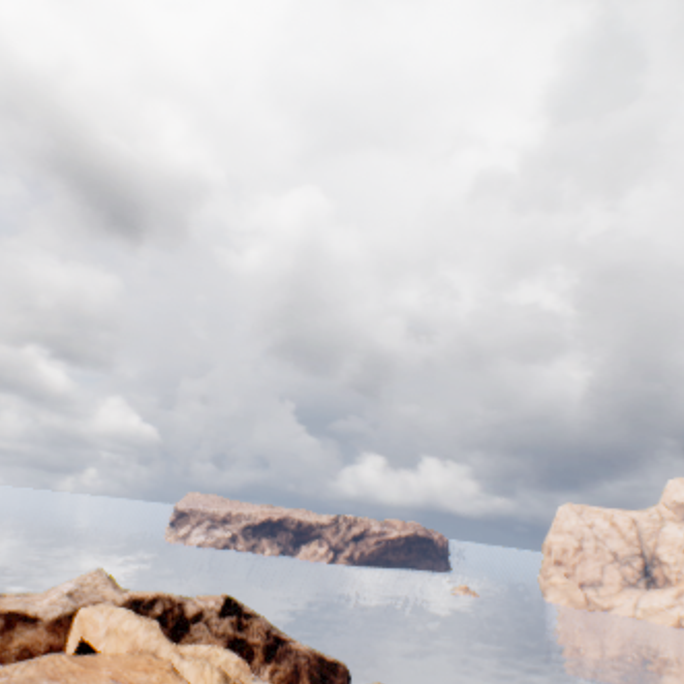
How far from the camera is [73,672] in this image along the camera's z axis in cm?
4211

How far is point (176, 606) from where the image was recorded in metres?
67.6

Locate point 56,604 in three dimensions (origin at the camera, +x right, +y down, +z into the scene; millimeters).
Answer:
(-26730, 24755, 59037)

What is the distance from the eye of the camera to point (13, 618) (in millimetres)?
53700

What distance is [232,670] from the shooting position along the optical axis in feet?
180

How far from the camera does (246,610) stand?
75.2 meters

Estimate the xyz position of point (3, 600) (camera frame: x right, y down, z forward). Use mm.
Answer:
(-33565, 25857, 62019)

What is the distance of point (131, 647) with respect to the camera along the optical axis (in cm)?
5185

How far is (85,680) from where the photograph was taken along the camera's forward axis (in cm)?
4133

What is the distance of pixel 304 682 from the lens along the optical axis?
7474 cm

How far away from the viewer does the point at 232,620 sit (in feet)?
236
